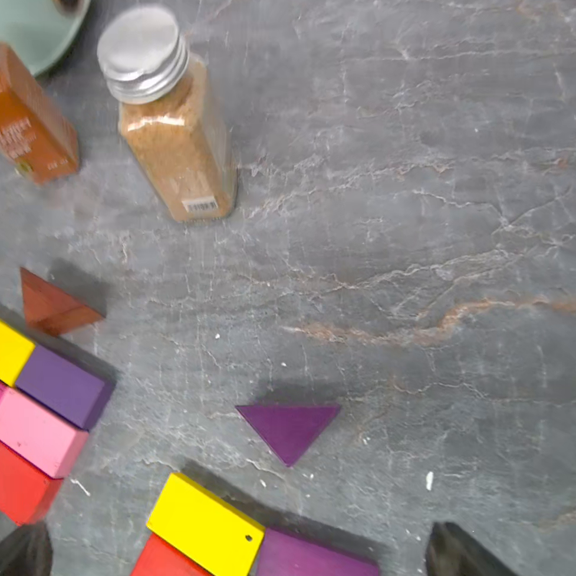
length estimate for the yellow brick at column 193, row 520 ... 60 mm
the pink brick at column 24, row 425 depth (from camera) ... 253 mm
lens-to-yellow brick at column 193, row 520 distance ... 218 mm
